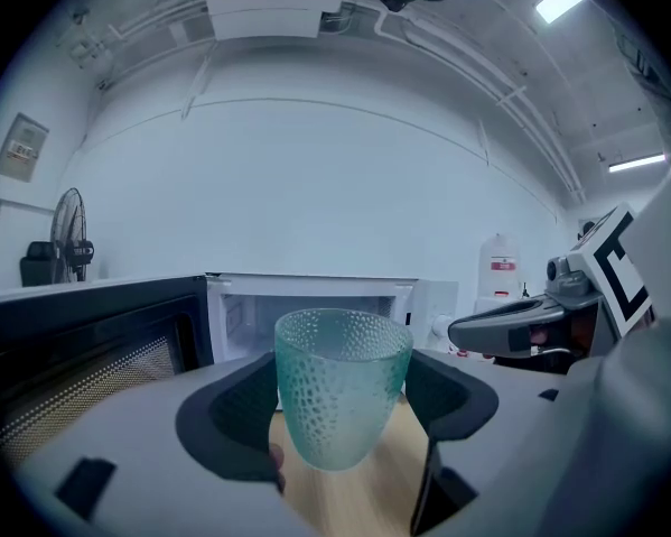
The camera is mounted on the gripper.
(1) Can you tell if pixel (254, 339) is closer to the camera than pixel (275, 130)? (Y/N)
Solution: Y
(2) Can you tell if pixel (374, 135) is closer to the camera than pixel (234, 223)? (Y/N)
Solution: N
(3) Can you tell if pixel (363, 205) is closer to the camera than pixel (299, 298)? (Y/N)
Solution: N
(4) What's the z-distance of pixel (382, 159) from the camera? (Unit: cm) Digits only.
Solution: 94.5
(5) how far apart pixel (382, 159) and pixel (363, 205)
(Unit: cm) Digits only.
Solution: 35.9
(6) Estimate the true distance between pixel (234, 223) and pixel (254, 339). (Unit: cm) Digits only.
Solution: 65.5
